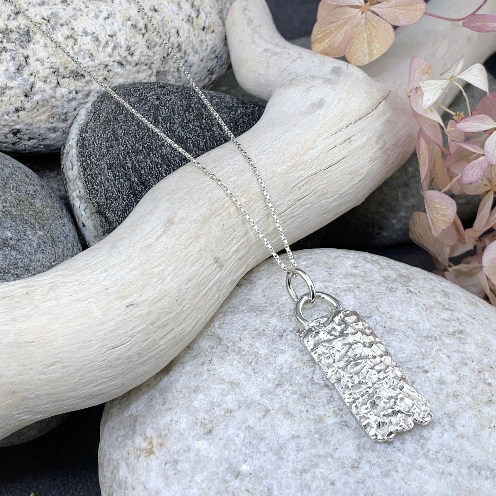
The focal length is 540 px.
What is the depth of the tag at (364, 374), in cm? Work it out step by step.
Opposite edges: (324, 317), (408, 430)
Physical span ~ 2.8 cm
Span in the image = sqrt((408 - 324)**2 + (430 - 317)**2) = 141 px
Depth = focal length * physical span / span in the image = 540 * 2.8 / 141 = 10.7 cm
